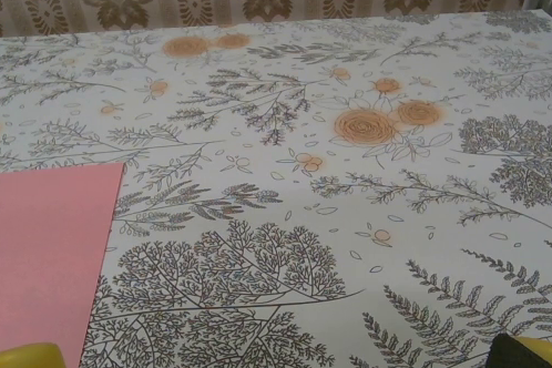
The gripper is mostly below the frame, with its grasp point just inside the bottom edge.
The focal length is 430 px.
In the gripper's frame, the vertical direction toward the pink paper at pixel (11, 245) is down.
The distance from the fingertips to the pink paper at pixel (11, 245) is 19 cm.
